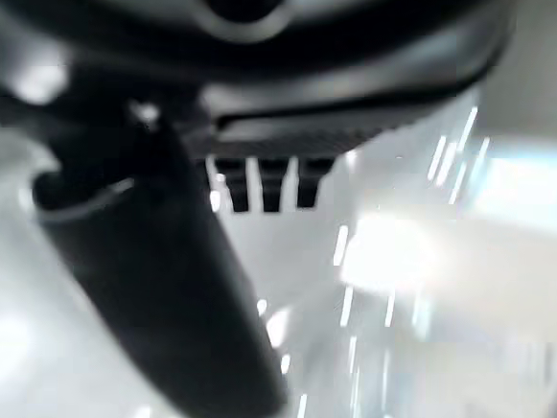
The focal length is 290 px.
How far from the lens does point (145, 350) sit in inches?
2.84

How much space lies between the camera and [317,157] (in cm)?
10.8

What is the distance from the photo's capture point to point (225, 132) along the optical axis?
0.215 feet

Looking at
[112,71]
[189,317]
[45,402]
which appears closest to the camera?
[112,71]

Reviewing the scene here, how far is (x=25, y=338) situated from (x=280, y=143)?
1.193 ft

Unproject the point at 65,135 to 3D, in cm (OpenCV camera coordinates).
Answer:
(-3.7, -1.3, 5.0)

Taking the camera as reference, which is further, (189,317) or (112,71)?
(189,317)

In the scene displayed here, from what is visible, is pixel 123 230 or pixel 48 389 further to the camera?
pixel 48 389

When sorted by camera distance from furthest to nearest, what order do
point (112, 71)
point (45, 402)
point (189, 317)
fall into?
point (45, 402) → point (189, 317) → point (112, 71)

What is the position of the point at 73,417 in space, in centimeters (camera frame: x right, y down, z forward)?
(-24.4, 24.8, 33.3)

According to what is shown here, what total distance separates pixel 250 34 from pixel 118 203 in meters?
0.04

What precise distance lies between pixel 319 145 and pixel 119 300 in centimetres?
6.6

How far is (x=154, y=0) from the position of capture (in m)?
0.04

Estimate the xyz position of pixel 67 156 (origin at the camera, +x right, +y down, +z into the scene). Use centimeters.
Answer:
(-3.7, -0.9, 5.1)

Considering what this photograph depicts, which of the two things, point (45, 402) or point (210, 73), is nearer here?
point (210, 73)

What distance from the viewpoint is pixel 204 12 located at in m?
0.04

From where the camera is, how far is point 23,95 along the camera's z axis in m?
0.05

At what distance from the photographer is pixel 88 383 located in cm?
33.6

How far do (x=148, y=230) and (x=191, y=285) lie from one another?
16mm

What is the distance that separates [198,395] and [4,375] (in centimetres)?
33.9

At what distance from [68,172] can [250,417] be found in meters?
0.10

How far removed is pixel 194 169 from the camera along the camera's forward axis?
0.06m

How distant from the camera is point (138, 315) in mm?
65
